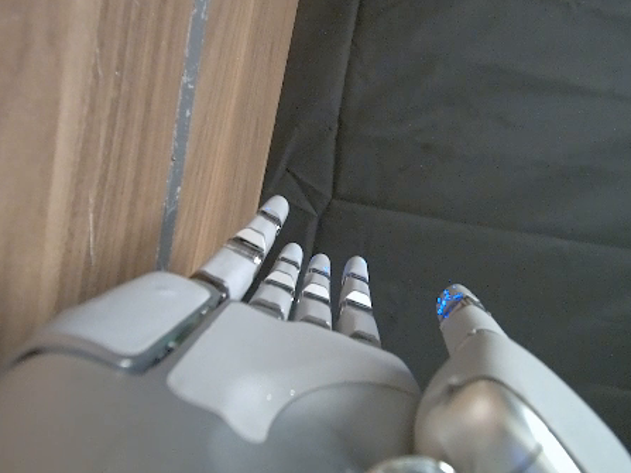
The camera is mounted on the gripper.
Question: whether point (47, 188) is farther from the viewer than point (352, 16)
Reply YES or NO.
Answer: NO.

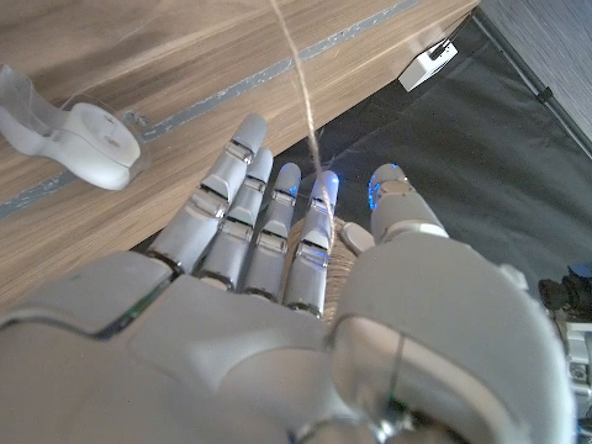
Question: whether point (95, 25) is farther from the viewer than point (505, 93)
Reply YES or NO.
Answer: NO.

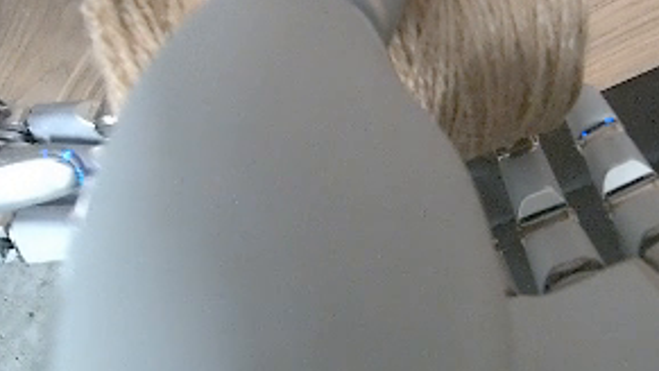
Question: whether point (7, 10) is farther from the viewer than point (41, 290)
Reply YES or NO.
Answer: NO.

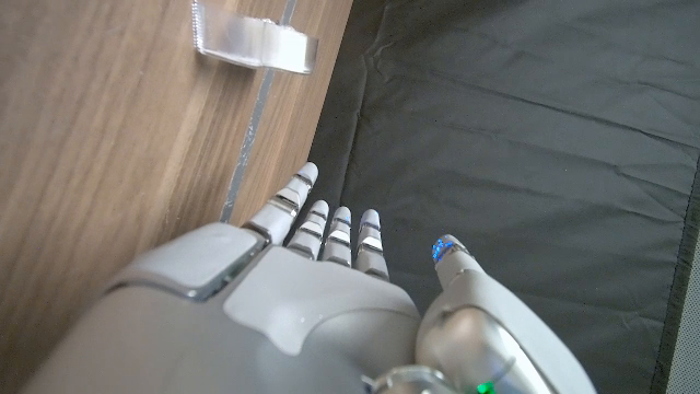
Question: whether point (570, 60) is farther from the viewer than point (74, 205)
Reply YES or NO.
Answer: YES.

